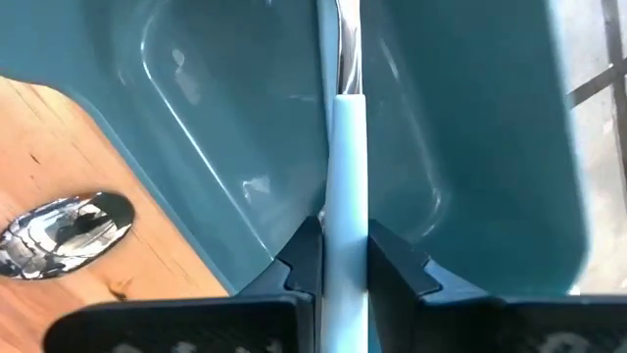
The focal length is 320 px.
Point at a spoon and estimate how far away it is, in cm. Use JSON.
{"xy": [57, 236], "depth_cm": 14.3}
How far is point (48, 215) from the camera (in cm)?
14.1
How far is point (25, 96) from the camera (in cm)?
12.9
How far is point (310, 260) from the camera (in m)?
0.072
